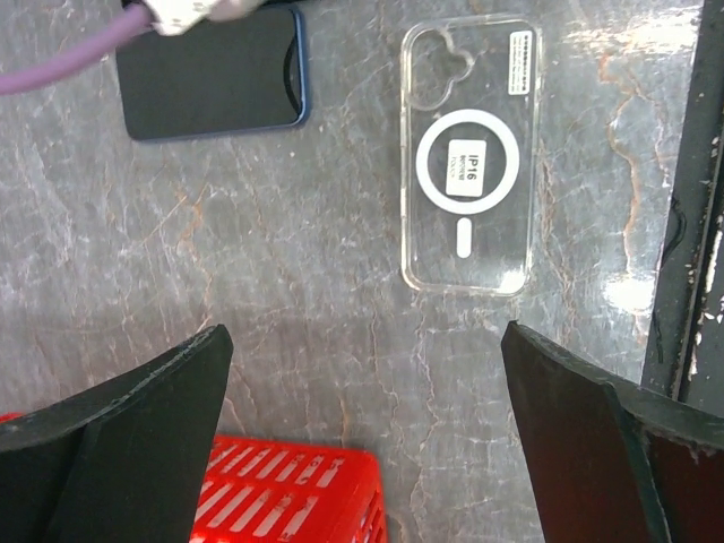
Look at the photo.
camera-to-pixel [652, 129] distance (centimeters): 24.2
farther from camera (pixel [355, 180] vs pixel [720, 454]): pixel [355, 180]
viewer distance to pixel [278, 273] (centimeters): 34.0
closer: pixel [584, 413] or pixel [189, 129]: pixel [584, 413]
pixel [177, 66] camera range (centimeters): 32.6
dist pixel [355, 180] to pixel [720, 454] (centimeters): 26.5
